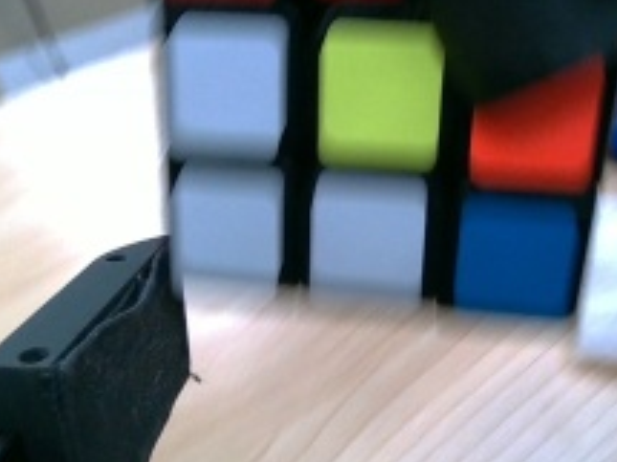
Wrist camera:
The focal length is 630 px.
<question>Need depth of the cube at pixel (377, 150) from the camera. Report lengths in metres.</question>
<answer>0.09 metres</answer>
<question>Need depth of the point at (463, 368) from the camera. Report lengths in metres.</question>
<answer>0.20 metres</answer>
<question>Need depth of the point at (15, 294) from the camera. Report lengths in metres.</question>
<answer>0.27 metres</answer>
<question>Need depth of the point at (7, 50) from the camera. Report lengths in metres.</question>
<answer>1.44 metres</answer>
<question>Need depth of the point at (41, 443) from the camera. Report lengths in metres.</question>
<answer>0.07 metres</answer>
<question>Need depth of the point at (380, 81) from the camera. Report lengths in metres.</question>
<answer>0.08 metres</answer>
